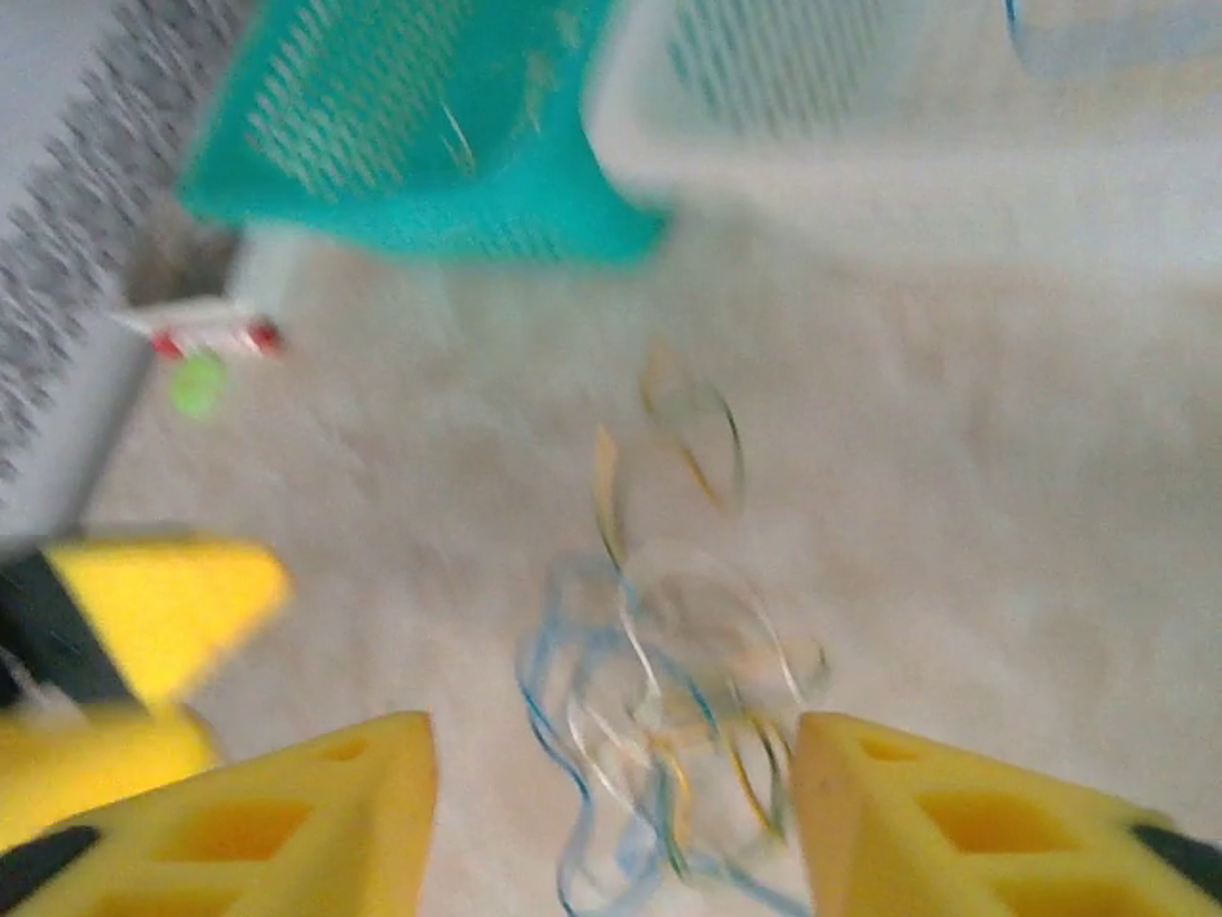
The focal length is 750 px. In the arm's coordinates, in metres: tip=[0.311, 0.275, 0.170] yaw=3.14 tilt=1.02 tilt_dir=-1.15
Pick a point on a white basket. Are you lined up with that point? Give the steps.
White basket: pixel (951, 132)
Going straight down, the gripper lands at: (915, 787)
Offset right in the picture ≈ 0.053 m
Offset up in the picture ≈ 0.115 m
Picture right, in the arm's axes = (cos(yaw), sin(yaw)) = (cos(3.14), sin(3.14)) = (-1.000, 0.002)
Picture up, in the arm's axes = (-sin(yaw), cos(yaw)) = (-0.002, -1.000)
Move = offset right × picture right + offset up × picture up = 0.053 × (-1.000, 0.002) + 0.115 × (-0.002, -1.000) = (-0.053, -0.115) m
Goal = tip + move = (0.311, 0.275) + (-0.053, -0.115) = (0.258, 0.160) m
Distance to move = √((-0.053)² + (-0.115)²) = 0.127 m
Lined up (within 0.02 m)? 0.127 ≥ 0.02, so no
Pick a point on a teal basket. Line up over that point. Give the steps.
Teal basket: pixel (388, 125)
Going straight down, the gripper lands at: (915, 787)
Offset right in the picture ≈ -0.220 m
Offset up in the picture ≈ 0.356 m
Picture right, in the arm's axes = (cos(yaw), sin(yaw)) = (cos(3.14), sin(3.14)) = (-1.000, 0.002)
Picture up, in the arm's axes = (-sin(yaw), cos(yaw)) = (-0.002, -1.000)
Move = offset right × picture right + offset up × picture up = -0.220 × (-1.000, 0.002) + 0.356 × (-0.002, -1.000) = (0.219, -0.356) m
Goal = tip + move = (0.311, 0.275) + (0.219, -0.356) = (0.530, -0.081) m
Distance to move = √(0.219² + (-0.356)²) = 0.418 m
Lined up before the move (within 0.02 m)? 0.418 ≥ 0.02, so no
